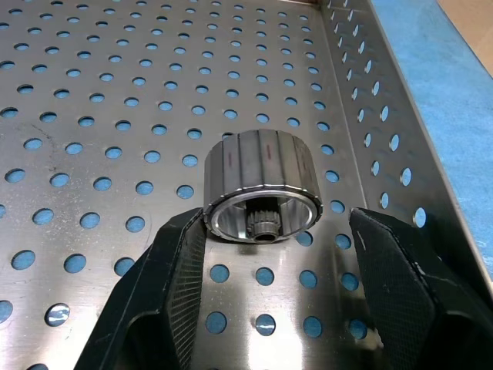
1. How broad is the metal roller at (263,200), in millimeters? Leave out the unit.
34
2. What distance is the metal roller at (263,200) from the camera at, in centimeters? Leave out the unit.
9.6
